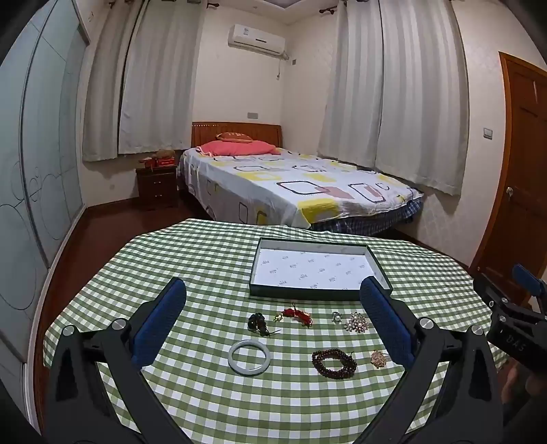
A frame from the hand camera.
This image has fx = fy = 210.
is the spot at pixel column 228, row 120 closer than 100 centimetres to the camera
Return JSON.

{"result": false}

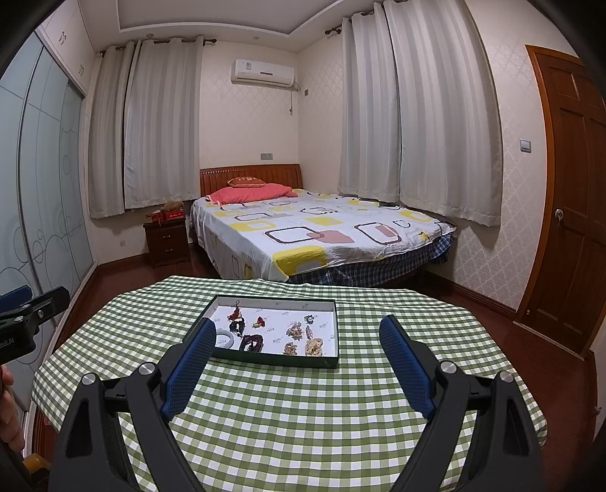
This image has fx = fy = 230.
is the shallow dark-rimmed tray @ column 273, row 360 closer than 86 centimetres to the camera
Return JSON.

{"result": true}

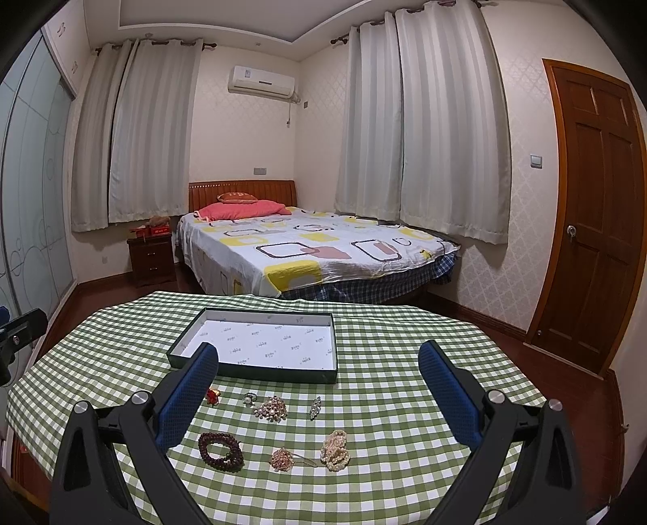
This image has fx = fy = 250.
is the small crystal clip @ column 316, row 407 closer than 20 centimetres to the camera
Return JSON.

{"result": false}

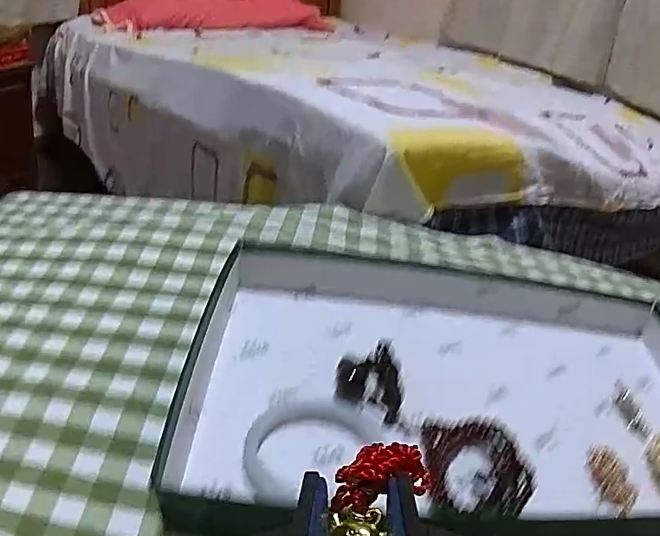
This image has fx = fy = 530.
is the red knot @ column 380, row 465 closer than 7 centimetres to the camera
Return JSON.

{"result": false}

